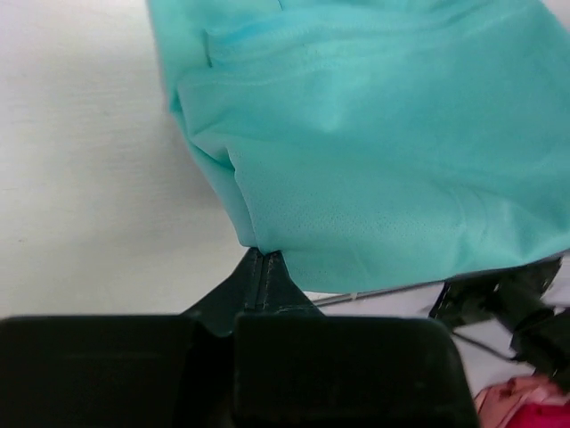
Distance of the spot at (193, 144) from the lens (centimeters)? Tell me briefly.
The depth is 22.3 cm.
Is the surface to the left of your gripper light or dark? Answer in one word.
Light
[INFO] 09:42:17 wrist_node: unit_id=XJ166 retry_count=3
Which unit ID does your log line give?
The unit ID in the log line is XJ166.
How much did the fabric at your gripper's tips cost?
I can't tell its cost from the photo.
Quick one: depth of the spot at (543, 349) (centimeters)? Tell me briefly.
That's 39.2 cm.
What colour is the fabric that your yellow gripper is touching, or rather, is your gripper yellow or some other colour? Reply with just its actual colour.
Black
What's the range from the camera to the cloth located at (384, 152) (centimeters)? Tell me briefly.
It's roughly 23.9 cm from the lens.
